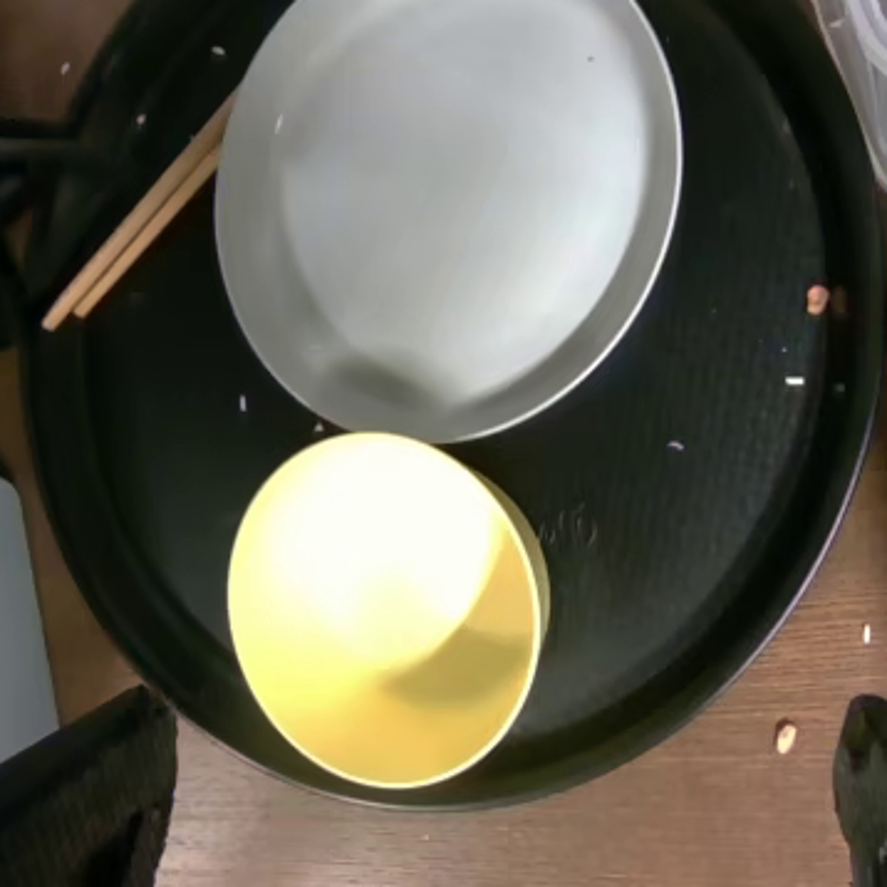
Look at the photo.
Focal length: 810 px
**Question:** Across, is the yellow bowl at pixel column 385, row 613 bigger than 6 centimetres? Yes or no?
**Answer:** yes

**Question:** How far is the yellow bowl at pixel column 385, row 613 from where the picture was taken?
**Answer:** roughly 31.2 centimetres

